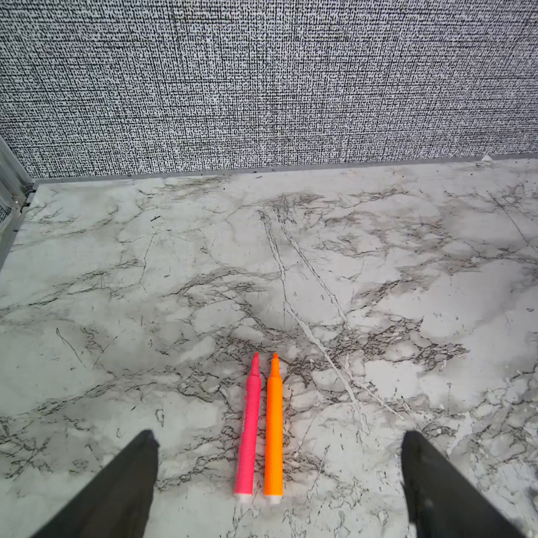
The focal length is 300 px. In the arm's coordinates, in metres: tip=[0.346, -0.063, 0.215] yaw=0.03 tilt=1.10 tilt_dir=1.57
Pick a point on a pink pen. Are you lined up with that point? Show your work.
Pink pen: pixel (243, 490)
Where the gripper would land if it went straight down: (264, 486)
Error right in the picture ≈ -0.018 m
Error up in the picture ≈ -0.002 m
Picture right, in the arm's axes = (cos(yaw), sin(yaw)) = (cos(0.03), sin(0.03)) = (1.000, 0.030)
Picture up, in the arm's axes = (-sin(yaw), cos(yaw)) = (-0.030, 1.000)
Move = error right × picture right + error up × picture up = -0.018 × (1.000, 0.030) + (-0.002) × (-0.030, 1.000) = (-0.018, -0.003) m
New position = tip + move = (0.346, -0.063) + (-0.018, -0.003) = (0.328, -0.066) m
Distance to move = √((-0.018)² + (-0.003)²) = 0.018 m
Lined up (within 0.02 m)? 0.018 < 0.02, so yes
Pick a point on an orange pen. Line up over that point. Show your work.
Orange pen: pixel (273, 385)
Where the gripper would land if it went straight down: (264, 486)
Error right in the picture ≈ 0.006 m
Error up in the picture ≈ 0.078 m
Picture right, in the arm's axes = (cos(yaw), sin(yaw)) = (cos(0.03), sin(0.03)) = (1.000, 0.030)
Picture up, in the arm's axes = (-sin(yaw), cos(yaw)) = (-0.030, 1.000)
Move = error right × picture right + error up × picture up = 0.006 × (1.000, 0.030) + 0.078 × (-0.030, 1.000) = (0.004, 0.078) m
New position = tip + move = (0.346, -0.063) + (0.004, 0.078) = (0.350, 0.015) m
Distance to move = √(0.004² + 0.078²) = 0.078 m
Lined up before moving (within 0.02 m)? 0.078 ≥ 0.02, so no
